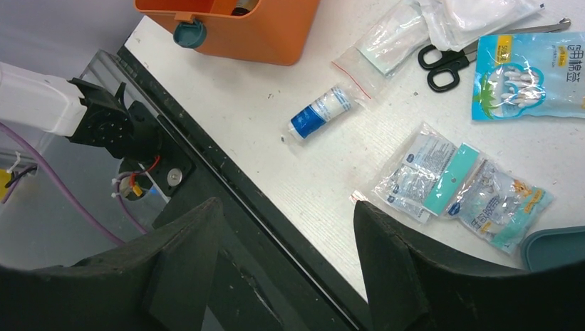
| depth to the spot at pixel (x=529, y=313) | 4.4 cm |
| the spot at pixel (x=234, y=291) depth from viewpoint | 41.7 cm |
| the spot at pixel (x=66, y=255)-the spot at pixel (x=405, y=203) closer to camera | The spot at pixel (x=405, y=203) |
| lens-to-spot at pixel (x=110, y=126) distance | 41.3 cm |
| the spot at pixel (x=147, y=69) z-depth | 58.4 cm |
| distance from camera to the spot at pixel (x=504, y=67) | 32.0 cm |
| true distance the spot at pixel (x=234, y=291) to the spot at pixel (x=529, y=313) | 41.7 cm |
